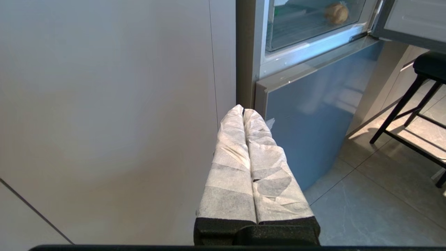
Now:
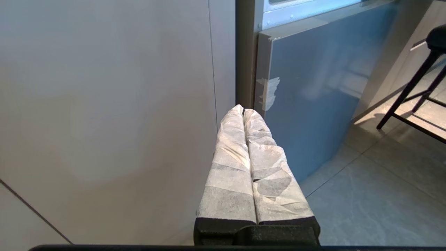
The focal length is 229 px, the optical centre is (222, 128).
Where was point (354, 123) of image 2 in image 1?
[349, 138]
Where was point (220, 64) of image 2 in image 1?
[222, 108]
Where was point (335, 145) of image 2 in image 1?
[329, 162]
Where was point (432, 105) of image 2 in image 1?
[423, 120]
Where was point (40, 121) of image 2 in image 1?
[75, 171]
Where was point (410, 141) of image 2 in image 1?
[401, 155]
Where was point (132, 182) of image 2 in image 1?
[145, 209]
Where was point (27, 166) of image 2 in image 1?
[62, 205]
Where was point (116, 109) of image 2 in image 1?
[134, 154]
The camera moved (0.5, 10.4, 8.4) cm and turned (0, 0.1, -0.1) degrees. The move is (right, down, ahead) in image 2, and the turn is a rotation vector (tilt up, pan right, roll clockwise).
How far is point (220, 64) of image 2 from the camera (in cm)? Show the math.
Match in image 1: (222, 108)
Lens distortion: small
Corrected for the turn = (222, 108) rotated by (0, -0.1, 0.1) degrees = (222, 108)
Disparity in y = 108 - 64 = 44 px
Pixels from centre = 108 - 128 = -20 px
Depth = (focal length * move down - pixels from centre * move ahead) / disparity = (229 * 10.4 - (-20) * 8.4) / 44 = (2381.6 - (-168)) / 44 = 2549.6 / 44 = 57.9 cm
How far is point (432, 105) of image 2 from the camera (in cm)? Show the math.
Match in image 1: (423, 120)
Lens distortion: small
Corrected for the turn = (423, 120) rotated by (0, -0.1, 0.1) degrees = (422, 120)
Disparity in y = 120 - 105 = 15 px
Pixels from centre = 120 - 128 = -8 px
Depth = (focal length * move down - pixels from centre * move ahead) / disparity = (229 * 10.4 - (-8) * 8.4) / 15 = (2381.6 - (-67.2)) / 15 = 2448.8 / 15 = 163.3 cm
